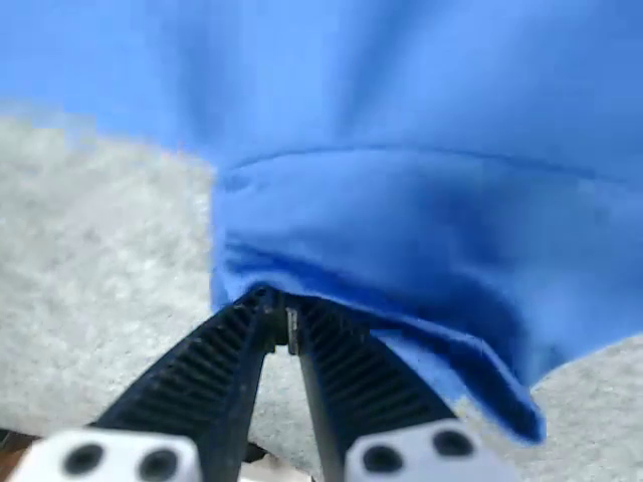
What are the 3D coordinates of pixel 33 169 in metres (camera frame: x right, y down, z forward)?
(-0.080, -0.019, 0.130)

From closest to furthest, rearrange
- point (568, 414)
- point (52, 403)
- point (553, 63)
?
point (553, 63) < point (568, 414) < point (52, 403)

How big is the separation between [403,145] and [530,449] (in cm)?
15.1

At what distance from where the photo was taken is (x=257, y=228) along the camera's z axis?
127 mm

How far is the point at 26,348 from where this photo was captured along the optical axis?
18.4 cm

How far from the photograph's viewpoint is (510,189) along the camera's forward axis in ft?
0.378

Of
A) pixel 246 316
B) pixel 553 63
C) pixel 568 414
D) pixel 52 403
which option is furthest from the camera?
pixel 52 403

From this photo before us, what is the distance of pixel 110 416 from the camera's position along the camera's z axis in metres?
0.084

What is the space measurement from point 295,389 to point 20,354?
11.4 cm

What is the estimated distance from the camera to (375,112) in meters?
0.108

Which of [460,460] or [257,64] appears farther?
[257,64]

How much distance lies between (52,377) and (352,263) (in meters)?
0.147

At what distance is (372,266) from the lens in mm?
131

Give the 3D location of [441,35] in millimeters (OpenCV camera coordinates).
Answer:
(26, -42, 96)

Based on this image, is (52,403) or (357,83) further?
(52,403)

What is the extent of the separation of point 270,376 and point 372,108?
113mm

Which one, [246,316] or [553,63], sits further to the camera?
[246,316]

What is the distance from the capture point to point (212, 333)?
10.7 centimetres

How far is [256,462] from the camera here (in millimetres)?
202

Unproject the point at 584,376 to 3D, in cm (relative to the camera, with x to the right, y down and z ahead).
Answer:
(9.3, 4.9, 15.9)

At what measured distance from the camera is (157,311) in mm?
162

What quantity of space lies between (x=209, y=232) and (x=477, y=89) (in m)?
0.082
